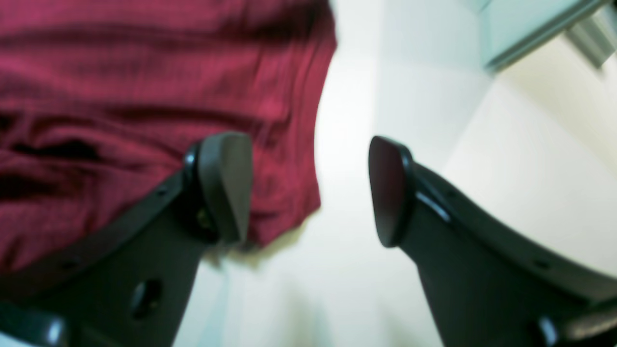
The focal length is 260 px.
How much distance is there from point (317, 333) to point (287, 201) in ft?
0.292

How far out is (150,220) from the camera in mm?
65

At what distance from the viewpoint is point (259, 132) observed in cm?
19.4

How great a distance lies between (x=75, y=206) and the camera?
13.8cm

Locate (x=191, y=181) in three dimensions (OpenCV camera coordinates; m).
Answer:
(-0.035, 0.002, 0.079)

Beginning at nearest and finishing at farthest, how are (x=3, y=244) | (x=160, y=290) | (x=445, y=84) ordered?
(x=160, y=290)
(x=3, y=244)
(x=445, y=84)

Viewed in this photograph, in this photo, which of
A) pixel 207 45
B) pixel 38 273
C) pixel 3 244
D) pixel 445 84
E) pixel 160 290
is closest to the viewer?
pixel 38 273

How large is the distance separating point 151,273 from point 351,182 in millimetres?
170

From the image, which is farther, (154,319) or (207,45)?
(207,45)

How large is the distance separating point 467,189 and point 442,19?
0.764 ft

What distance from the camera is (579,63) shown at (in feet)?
1.784

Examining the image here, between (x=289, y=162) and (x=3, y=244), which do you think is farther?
(x=289, y=162)

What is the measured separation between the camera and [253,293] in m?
0.164

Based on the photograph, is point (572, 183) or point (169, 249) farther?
point (572, 183)

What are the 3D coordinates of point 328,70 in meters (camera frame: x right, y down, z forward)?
(0.017, -0.093, 0.237)

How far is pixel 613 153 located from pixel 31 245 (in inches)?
31.91

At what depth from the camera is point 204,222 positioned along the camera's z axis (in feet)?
0.284

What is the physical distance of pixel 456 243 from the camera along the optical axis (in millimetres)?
65

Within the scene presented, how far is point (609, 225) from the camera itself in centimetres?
40.4

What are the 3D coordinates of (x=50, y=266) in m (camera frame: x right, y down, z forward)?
(-0.050, 0.018, 0.051)

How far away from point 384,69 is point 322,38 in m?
0.074

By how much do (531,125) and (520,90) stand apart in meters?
0.055

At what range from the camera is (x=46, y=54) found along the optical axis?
0.504 ft
